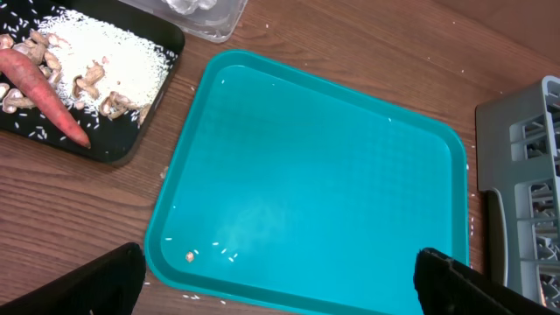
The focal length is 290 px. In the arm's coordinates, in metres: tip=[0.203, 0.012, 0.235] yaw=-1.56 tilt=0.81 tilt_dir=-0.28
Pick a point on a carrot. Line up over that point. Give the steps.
Carrot: pixel (22, 71)
Spot straight below the gripper: (217, 252)
Offset right in the picture ~ -0.213 m
Offset up in the picture ~ 0.177 m
Picture right, in the arm's axes = (cos(yaw), sin(yaw)) = (cos(-1.56), sin(-1.56)) = (0.011, -1.000)
Picture up, in the arm's axes = (-sin(yaw), cos(yaw)) = (1.000, 0.011)
Move = offset right * picture right + offset up * picture up = -0.213 * (0.011, -1.000) + 0.177 * (1.000, 0.011) = (0.175, 0.215) m
Target = tip + move = (0.203, 0.012) + (0.175, 0.215) = (0.378, 0.227) m
Length of the move = sqrt(0.175**2 + 0.215**2) = 0.277 m
Lined up before moving (within 0.02 m)? 0.277 >= 0.02, so no
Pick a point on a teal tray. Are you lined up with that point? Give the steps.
Teal tray: pixel (316, 180)
Spot straight below the gripper: (217, 252)
Offset right in the picture ~ 0.120 m
Offset up in the picture ~ 0.090 m
Picture right, in the arm's axes = (cos(yaw), sin(yaw)) = (cos(-1.56), sin(-1.56)) = (0.011, -1.000)
Picture up, in the arm's axes = (-sin(yaw), cos(yaw)) = (1.000, 0.011)
Move = offset right * picture right + offset up * picture up = 0.120 * (0.011, -1.000) + 0.090 * (1.000, 0.011) = (0.091, -0.119) m
Target = tip + move = (0.203, 0.012) + (0.091, -0.119) = (0.294, -0.107) m
Length of the move = sqrt(0.091**2 + (-0.119)**2) = 0.150 m
Lined up (within 0.02 m)? 0.150 >= 0.02, so no
